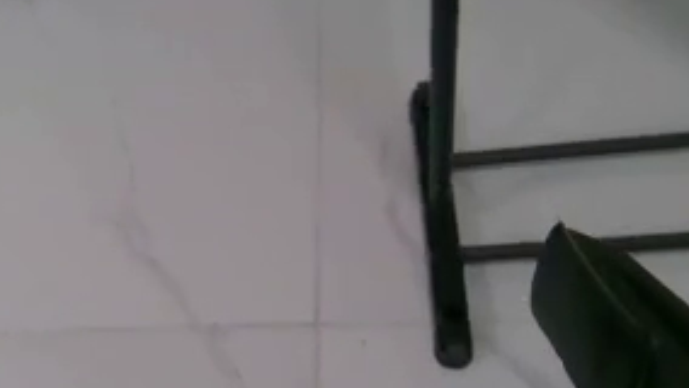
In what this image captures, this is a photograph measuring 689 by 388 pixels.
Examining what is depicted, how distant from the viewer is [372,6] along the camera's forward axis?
1.283 metres

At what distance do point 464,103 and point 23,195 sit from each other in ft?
2.110

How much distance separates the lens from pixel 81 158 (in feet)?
3.754

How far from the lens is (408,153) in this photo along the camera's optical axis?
1110 mm

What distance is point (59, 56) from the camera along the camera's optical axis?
1278 millimetres

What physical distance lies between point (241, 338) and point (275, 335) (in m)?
0.042

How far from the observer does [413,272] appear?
99.8 cm

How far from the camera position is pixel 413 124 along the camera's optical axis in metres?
1.125

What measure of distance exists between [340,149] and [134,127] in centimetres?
31.4

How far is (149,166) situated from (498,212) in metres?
0.480

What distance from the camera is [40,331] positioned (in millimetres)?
975

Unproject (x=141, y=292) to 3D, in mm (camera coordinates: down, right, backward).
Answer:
(128, -264, -1004)

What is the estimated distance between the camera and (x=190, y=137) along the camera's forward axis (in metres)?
1.156

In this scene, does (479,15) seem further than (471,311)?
Yes

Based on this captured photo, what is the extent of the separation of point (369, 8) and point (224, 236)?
45.5 cm

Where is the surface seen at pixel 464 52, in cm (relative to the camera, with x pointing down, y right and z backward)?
(-19.4, 15.8, -118.0)

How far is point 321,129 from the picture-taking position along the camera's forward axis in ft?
3.764

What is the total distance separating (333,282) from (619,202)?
0.354 m

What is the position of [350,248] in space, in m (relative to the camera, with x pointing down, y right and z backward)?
(0.071, 0.005, -1.025)

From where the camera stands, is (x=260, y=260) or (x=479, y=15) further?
(x=479, y=15)
